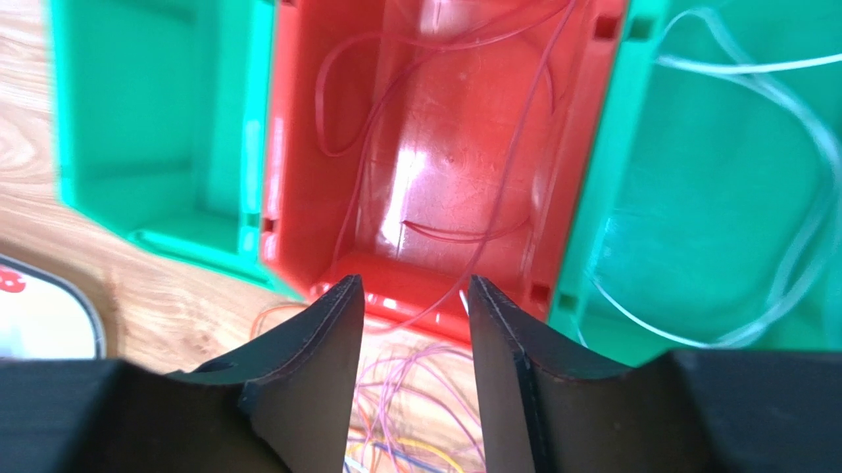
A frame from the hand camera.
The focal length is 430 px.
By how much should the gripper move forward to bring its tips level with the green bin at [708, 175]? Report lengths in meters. 0.062
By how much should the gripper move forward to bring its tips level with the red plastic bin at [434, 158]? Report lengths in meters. 0.096
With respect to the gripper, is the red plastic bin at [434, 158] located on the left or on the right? right
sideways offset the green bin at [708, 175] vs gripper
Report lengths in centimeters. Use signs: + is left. -13.5
